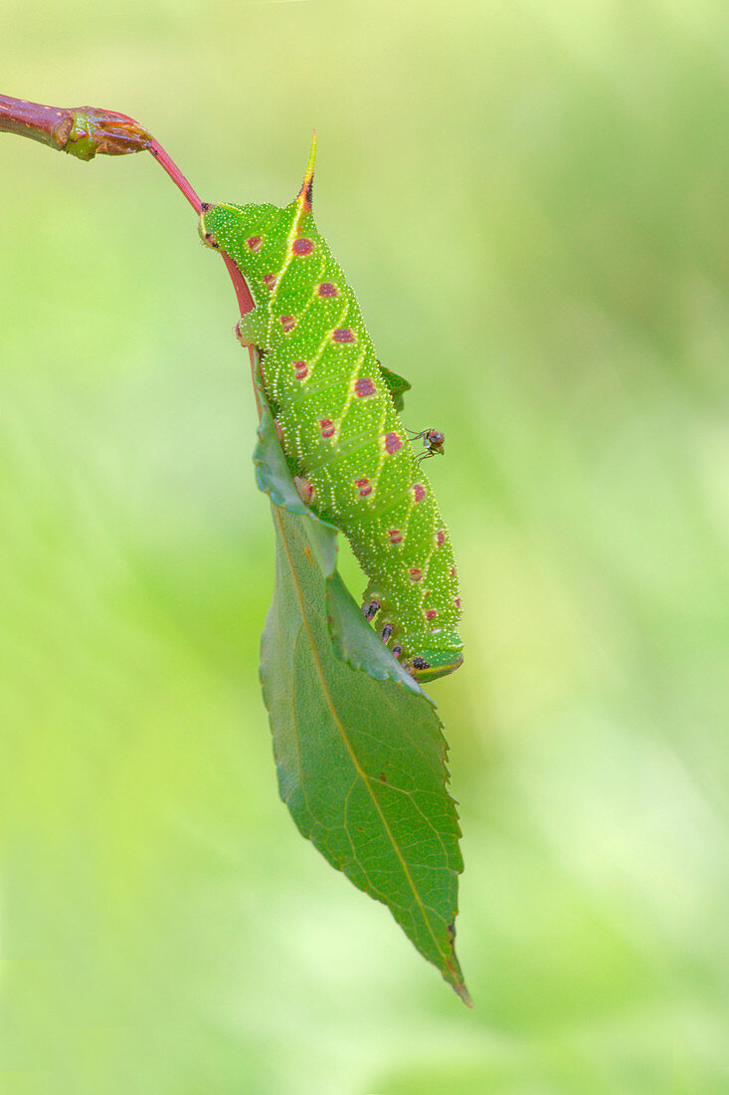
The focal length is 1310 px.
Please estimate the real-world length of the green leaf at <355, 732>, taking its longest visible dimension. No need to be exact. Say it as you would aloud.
Seven centimetres.

